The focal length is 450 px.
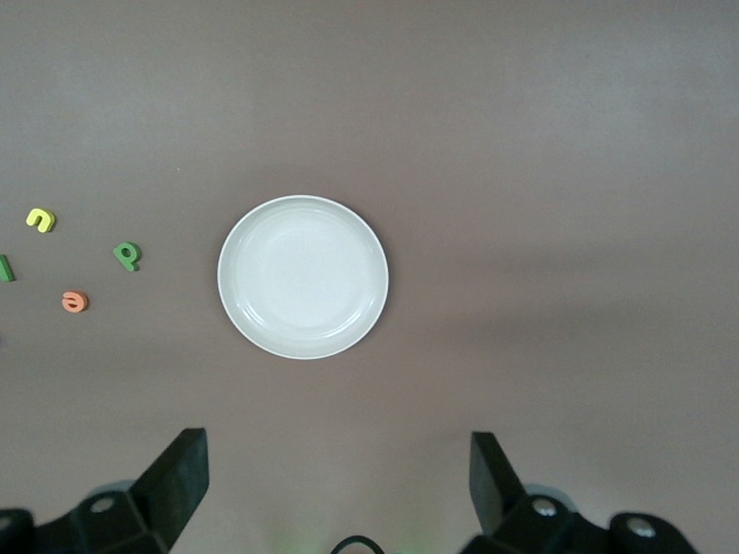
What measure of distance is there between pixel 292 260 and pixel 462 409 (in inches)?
11.82

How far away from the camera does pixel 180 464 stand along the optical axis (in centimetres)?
12.8

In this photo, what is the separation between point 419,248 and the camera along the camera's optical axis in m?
0.545

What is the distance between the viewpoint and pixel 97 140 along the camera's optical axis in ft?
1.634

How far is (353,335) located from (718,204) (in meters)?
0.479

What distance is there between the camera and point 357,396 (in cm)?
59.0

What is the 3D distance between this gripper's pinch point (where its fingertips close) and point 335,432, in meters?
0.464

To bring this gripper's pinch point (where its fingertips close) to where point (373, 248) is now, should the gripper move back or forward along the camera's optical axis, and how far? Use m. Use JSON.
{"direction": "forward", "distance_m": 0.359}

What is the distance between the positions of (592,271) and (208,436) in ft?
1.792

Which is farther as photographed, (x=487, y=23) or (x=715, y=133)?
(x=715, y=133)

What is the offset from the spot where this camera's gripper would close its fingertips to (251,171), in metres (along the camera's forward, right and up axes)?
(0.350, -0.129, 0.184)

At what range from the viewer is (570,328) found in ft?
1.897

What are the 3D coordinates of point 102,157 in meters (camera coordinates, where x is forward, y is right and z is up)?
(0.503, -0.307, 0.138)

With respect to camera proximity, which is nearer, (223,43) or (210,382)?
(223,43)

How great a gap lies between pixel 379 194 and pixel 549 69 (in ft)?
0.777

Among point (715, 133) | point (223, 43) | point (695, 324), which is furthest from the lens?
point (695, 324)

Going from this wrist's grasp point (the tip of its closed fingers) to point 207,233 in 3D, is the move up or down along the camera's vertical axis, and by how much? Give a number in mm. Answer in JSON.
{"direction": "up", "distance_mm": 113}

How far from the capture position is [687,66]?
19.94 inches

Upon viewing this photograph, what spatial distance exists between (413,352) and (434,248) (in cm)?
13.8

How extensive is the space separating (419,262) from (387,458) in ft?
0.916

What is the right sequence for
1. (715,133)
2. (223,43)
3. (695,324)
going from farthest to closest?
(695,324)
(715,133)
(223,43)

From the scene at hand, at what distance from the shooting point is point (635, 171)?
1.749 ft

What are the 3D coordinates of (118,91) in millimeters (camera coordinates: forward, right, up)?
(487, -279, 206)

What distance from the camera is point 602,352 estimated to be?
0.588 meters

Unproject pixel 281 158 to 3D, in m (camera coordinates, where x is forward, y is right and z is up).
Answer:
(0.512, -0.105, 0.138)

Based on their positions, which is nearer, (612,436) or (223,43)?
(223,43)

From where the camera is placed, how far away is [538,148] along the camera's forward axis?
20.54 inches
